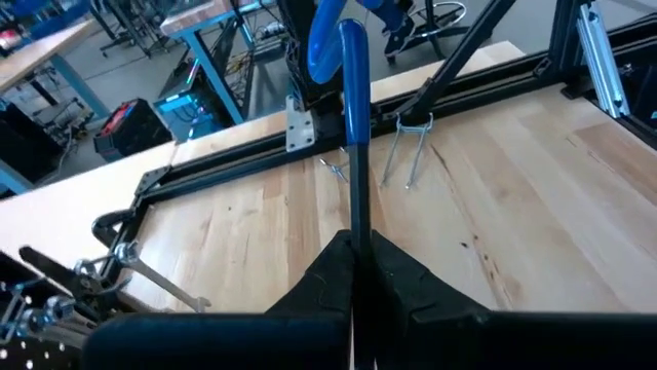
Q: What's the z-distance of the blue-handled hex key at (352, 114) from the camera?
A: It's 9.1 cm away.
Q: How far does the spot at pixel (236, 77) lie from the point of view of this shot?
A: Around 231.6 cm.
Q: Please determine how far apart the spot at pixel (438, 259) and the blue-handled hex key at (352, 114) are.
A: Roughly 31.0 cm.
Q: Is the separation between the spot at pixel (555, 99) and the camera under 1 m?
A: Yes
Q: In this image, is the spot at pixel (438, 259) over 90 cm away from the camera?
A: No
